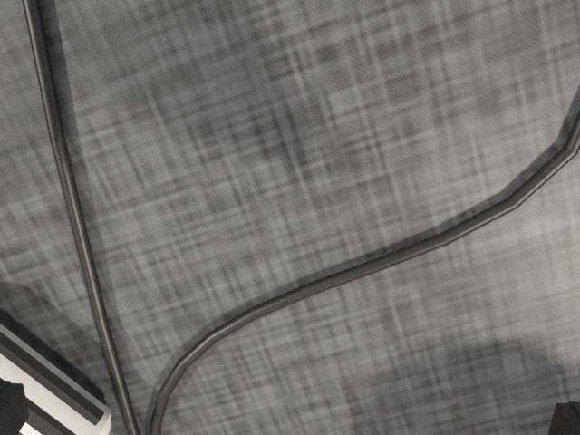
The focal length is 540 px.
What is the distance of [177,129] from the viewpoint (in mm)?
127

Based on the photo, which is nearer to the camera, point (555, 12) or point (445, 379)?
point (555, 12)

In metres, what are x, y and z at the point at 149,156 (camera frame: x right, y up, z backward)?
(-0.034, 0.015, -0.130)

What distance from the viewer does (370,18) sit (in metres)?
0.12

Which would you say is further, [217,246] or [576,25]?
[217,246]

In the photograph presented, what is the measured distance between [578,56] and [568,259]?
1.95 inches

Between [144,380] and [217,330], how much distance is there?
0.095 ft

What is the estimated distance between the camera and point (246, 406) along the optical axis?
0.509 ft

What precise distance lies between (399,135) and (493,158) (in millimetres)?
23

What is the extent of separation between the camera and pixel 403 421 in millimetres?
155

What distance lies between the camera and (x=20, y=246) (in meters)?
0.14

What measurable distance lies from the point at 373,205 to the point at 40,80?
0.270ft

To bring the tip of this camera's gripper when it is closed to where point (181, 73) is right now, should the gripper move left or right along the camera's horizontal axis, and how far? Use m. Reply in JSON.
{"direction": "left", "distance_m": 0.024}

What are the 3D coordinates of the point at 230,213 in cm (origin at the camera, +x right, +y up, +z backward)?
(-1.5, 0.1, -13.4)

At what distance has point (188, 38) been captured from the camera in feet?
0.39

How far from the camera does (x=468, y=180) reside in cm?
13.0

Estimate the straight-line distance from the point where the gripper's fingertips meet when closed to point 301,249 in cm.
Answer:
5.9

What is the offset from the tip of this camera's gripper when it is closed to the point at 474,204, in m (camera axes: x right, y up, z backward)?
(0.045, 0.032, -0.049)

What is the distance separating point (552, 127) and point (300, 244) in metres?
0.07

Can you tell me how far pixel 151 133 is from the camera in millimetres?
128

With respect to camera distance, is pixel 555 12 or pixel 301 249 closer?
pixel 555 12

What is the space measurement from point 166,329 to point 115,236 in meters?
0.03

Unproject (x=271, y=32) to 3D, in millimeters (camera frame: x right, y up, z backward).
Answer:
(-4, 41, -119)

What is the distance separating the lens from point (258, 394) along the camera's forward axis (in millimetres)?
154
